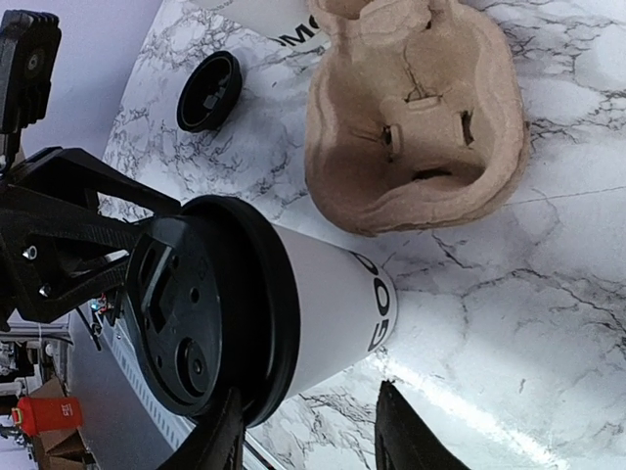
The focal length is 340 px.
Q: Determine whether pixel (238, 446) is located at a distance greater than 130 millimetres from the camera. Yes or no?
A: no
Q: Pixel (334, 24) is how far from the camera? Tell me briefly.
A: It's 163 millimetres away.
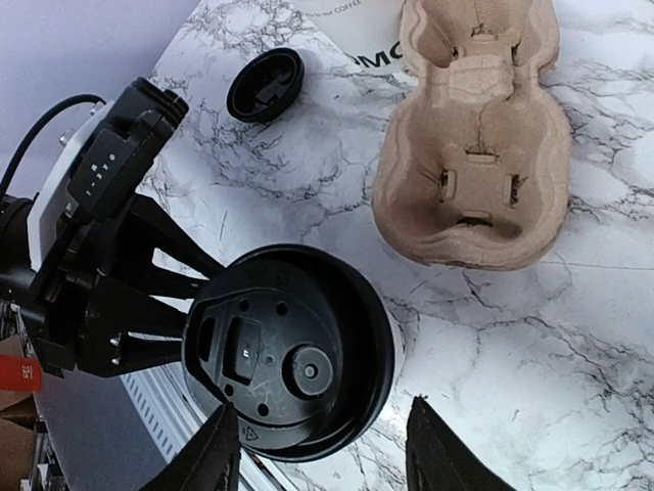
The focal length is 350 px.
Q: Determine whether pixel (521, 445) is located at a distance greater than 320 millimetres from the camera. Yes or no?
A: no
Q: Pixel (84, 409) is how far from the camera? Tell me briefly.
A: It's 427 millimetres away.
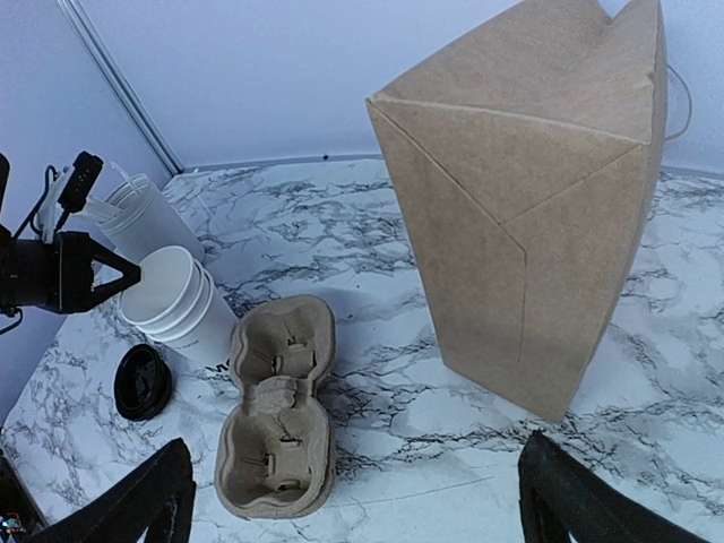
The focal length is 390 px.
Q: Determine whether pixel (560, 27) is located at a distance greater than 100 millimetres from the camera. Yes or no?
A: yes
Q: Pixel (584, 406) is how far from the camera? Tell me briefly.
A: It's 277 millimetres away.
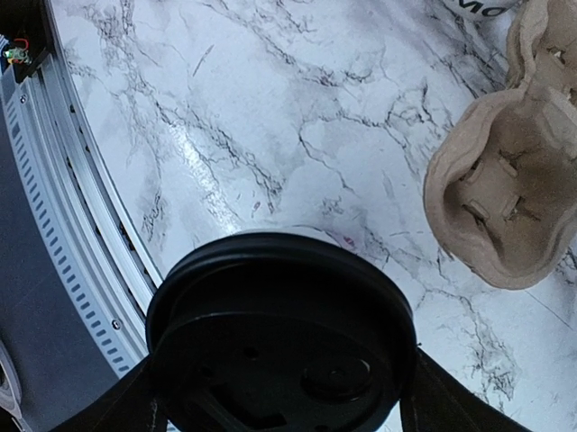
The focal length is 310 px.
Q: Determine whether pixel (261, 202) is located at a distance greater than 300 millimetres from the camera. Yes or no?
A: no
Q: Pixel (115, 85) is how far from the camera? Tell me briefly.
A: It's 234 millimetres away.
